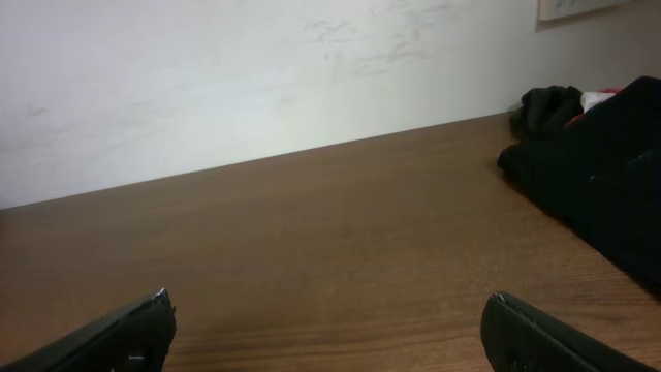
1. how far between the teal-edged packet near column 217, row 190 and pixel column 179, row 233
This photo doesn't show any teal-edged packet.
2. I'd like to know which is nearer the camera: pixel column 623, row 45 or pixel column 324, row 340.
Pixel column 324, row 340.
